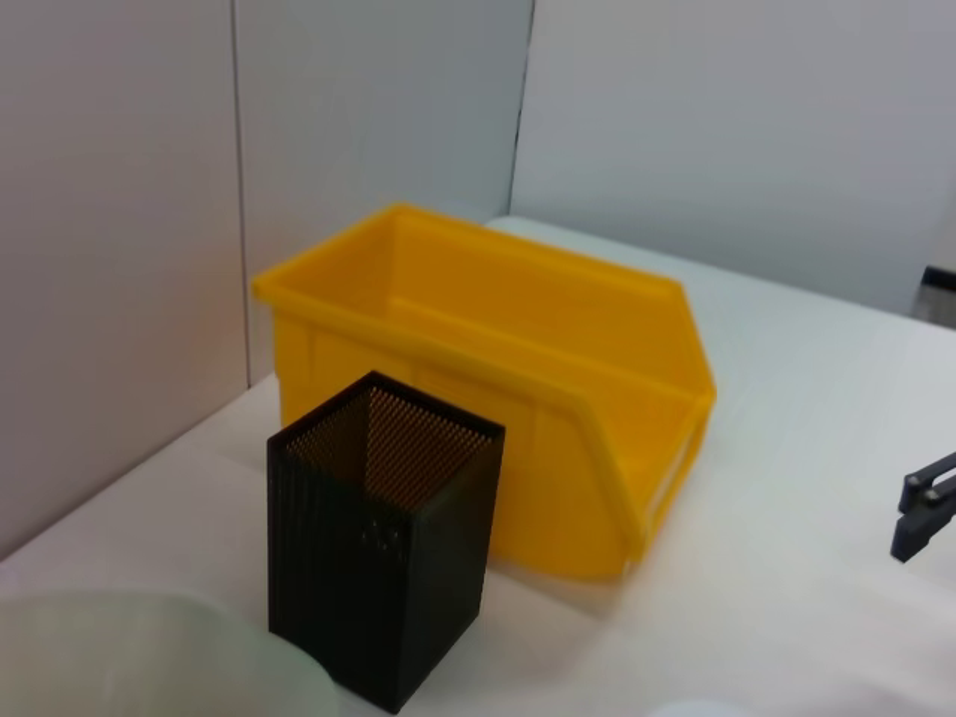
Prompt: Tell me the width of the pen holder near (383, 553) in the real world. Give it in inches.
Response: 3.9in

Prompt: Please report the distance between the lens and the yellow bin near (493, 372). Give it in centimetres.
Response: 40.6cm

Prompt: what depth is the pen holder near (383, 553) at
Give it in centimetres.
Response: 34.8cm

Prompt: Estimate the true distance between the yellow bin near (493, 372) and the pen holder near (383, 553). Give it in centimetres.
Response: 10.0cm

